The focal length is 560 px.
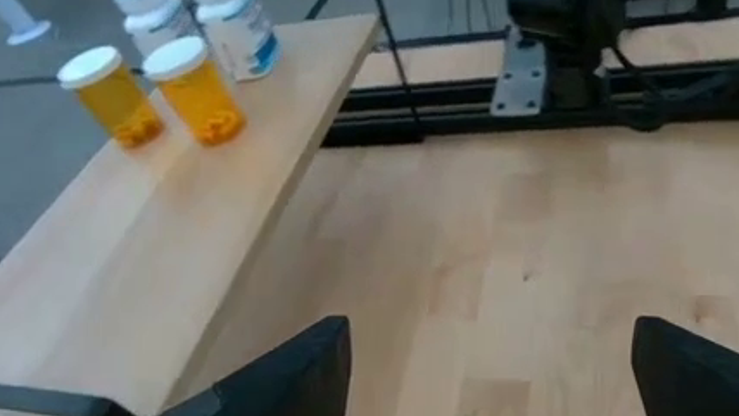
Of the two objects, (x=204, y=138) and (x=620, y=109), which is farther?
(x=620, y=109)

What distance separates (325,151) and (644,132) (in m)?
0.343

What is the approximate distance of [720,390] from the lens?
0.070m

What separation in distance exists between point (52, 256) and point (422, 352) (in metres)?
0.264

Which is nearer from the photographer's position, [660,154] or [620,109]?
[660,154]

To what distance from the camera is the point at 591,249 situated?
437 millimetres

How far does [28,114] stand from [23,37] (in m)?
1.092

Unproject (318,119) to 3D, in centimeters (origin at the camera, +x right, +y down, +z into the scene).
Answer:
(-3.6, -6.4, 42.3)

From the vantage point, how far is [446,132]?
603mm

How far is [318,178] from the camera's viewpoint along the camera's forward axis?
62.3 cm

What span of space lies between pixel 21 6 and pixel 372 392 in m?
4.804

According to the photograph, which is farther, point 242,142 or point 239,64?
point 239,64

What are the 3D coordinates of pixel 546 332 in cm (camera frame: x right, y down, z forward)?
(13.2, 9.2, 39.8)

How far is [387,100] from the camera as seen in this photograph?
2.144ft

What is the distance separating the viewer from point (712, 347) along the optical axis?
3.20 inches

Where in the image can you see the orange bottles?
[204, 100]

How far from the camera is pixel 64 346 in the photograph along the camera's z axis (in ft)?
1.092

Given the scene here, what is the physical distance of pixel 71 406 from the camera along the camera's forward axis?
253 mm
